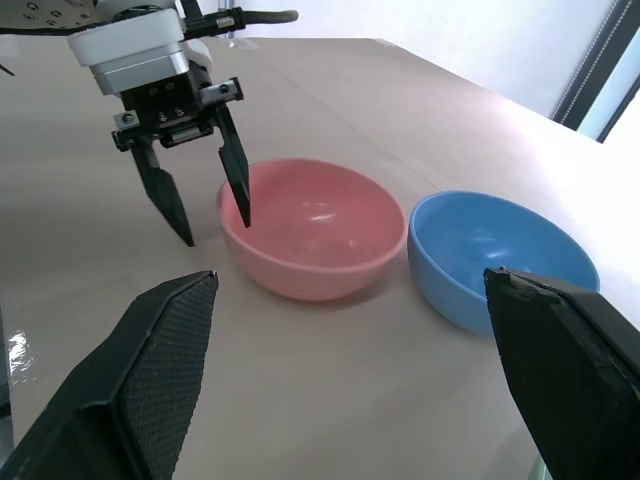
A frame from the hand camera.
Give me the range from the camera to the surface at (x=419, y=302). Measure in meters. 0.292m
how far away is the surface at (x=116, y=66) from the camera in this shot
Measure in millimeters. 185mm
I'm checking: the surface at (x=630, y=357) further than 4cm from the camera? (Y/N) Y
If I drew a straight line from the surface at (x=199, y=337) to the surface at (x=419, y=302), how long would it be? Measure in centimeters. 23.0cm
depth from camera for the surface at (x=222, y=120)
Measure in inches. 9.8in
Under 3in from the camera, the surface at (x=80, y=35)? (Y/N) N
